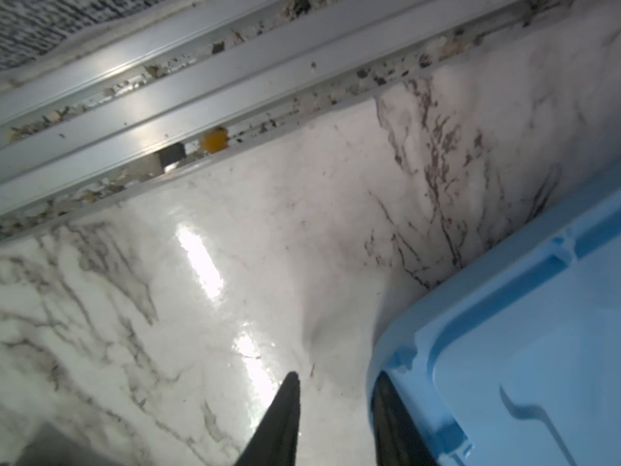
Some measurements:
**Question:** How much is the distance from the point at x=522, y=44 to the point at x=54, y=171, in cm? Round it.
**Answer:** 17 centimetres

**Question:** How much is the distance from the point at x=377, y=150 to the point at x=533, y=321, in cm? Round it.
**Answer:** 8 centimetres

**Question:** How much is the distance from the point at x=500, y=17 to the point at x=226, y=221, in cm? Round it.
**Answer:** 11 centimetres

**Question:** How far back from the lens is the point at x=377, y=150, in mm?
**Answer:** 85 millimetres

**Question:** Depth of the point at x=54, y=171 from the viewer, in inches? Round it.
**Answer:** 4 inches

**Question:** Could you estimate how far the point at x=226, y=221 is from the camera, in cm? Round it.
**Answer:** 9 centimetres

